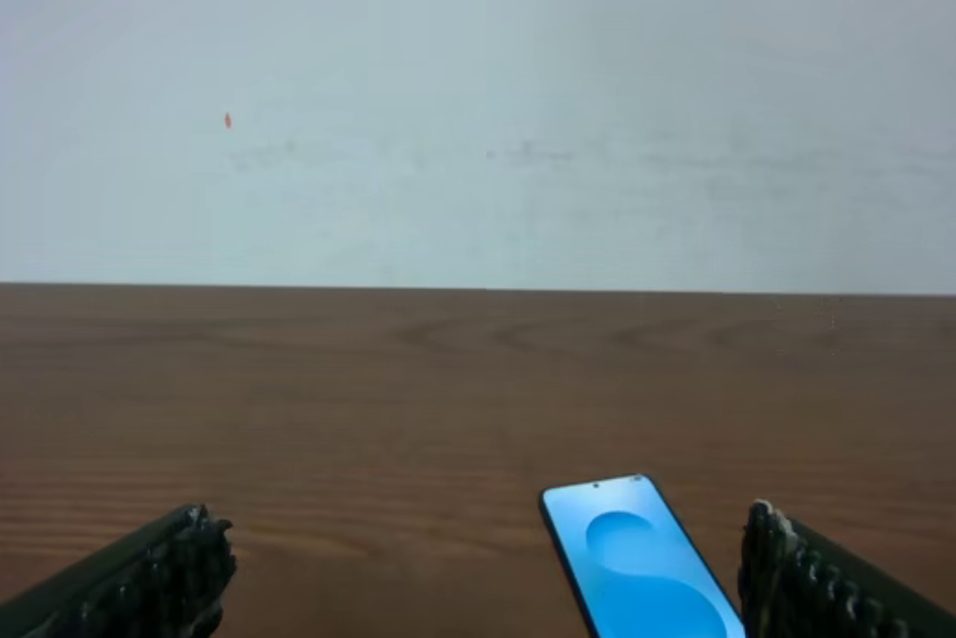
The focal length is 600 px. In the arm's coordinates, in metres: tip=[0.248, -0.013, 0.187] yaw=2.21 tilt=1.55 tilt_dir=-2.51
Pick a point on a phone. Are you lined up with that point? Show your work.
Phone: pixel (657, 609)
Where the gripper would land if it went straight down: below the picture
Offset right in the picture ≈ 0.090 m
Offset up in the picture ≈ 0.133 m
Picture right, in the arm's axes = (cos(yaw), sin(yaw)) = (cos(2.21), sin(2.21)) = (-0.597, 0.803)
Picture up, in the arm's axes = (-sin(yaw), cos(yaw)) = (-0.803, -0.597)
Move = offset right × picture right + offset up × picture up = 0.090 × (-0.597, 0.803) + 0.133 × (-0.803, -0.597) = (-0.161, -0.007) m
Goal = tip + move = (0.248, -0.013) + (-0.161, -0.007) = (0.087, -0.020) m
Distance to move = √((-0.161)² + (-0.007)²) = 0.161 m
Lined up (within 0.02 m)? 0.161 ≥ 0.02, so no
